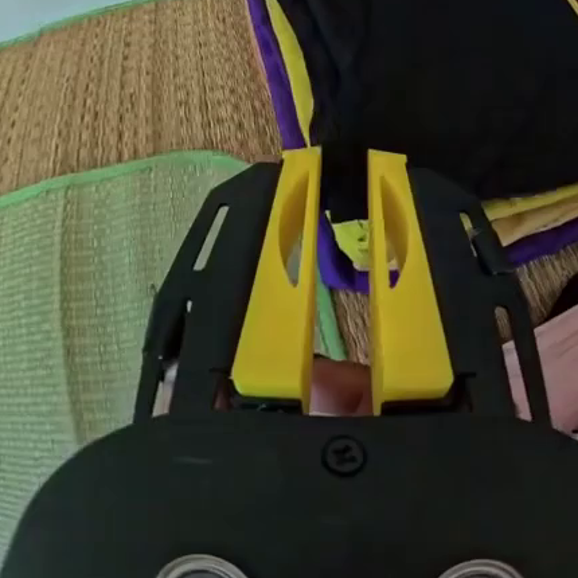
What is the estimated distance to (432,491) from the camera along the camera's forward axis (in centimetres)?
5.0

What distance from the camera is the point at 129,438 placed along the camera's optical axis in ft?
0.195

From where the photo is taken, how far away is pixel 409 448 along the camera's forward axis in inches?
2.14

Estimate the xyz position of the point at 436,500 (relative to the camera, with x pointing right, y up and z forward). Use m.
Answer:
(0.019, -0.032, 0.050)

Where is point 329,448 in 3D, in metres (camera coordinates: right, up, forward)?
(0.005, -0.024, 0.057)

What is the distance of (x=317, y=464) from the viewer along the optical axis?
55mm

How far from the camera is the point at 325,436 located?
0.057 m

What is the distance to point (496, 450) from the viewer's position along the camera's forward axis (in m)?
0.051

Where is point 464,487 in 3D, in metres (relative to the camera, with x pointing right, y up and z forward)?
(0.024, -0.031, 0.050)

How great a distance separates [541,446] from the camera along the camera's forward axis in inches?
1.97

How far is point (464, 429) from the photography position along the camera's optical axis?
0.179ft

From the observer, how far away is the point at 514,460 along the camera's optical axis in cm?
5.0
